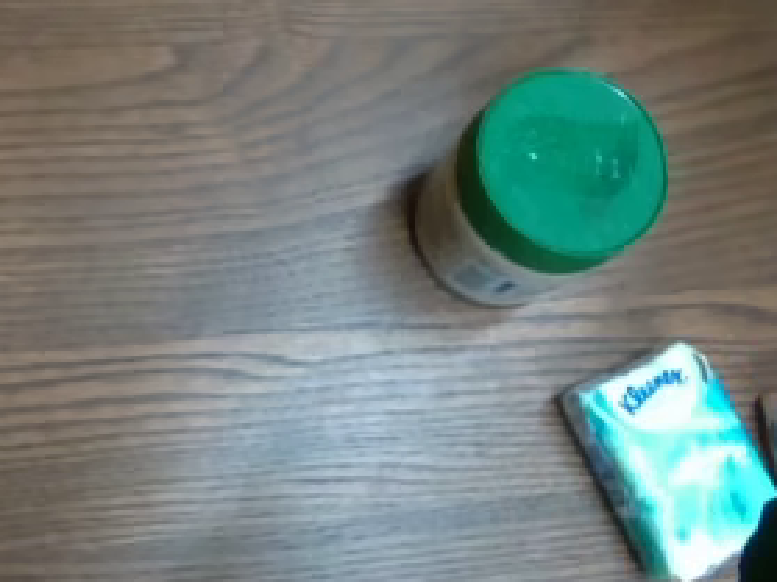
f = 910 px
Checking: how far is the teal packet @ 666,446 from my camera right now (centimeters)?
Close to 32.6 cm.
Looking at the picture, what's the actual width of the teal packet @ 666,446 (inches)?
Probably around 2.2 in.
